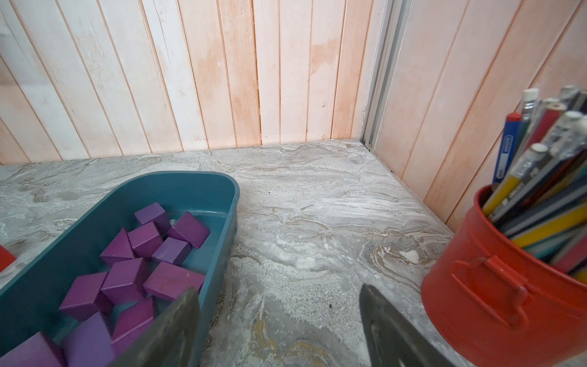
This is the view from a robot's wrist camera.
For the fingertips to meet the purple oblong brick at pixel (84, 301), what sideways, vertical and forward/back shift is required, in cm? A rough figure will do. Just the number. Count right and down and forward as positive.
(-19, 10, 6)
